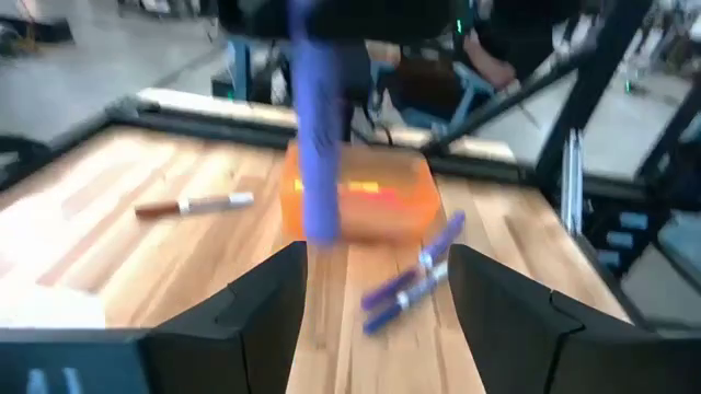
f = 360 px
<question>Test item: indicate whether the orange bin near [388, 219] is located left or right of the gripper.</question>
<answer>right</answer>
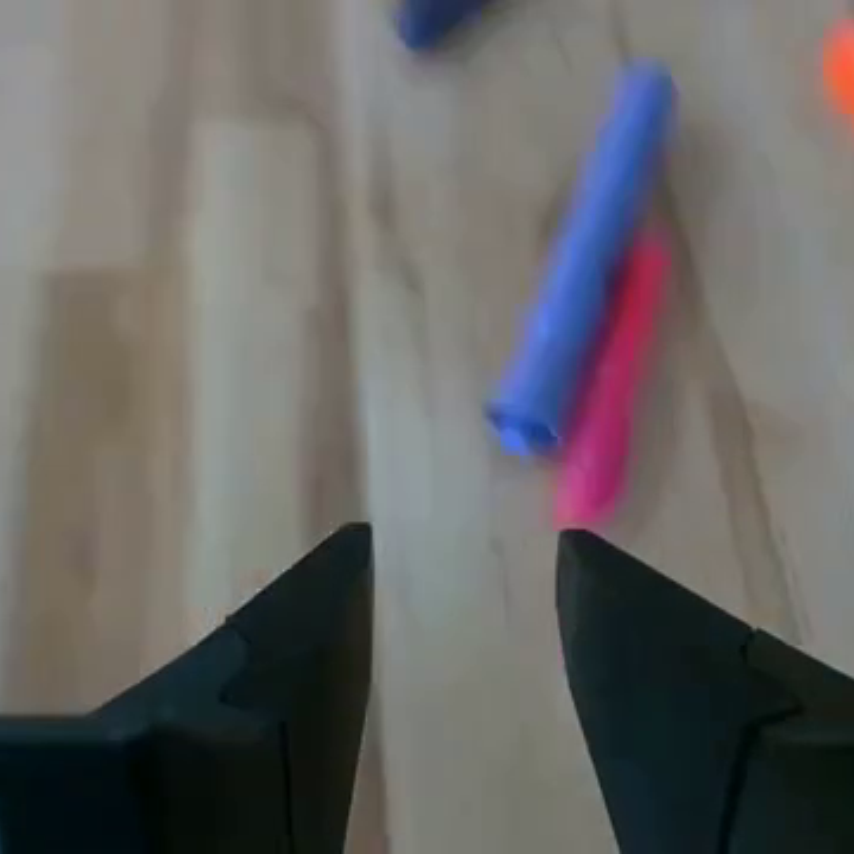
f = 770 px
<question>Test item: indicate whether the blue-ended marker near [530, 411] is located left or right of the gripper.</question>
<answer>right</answer>
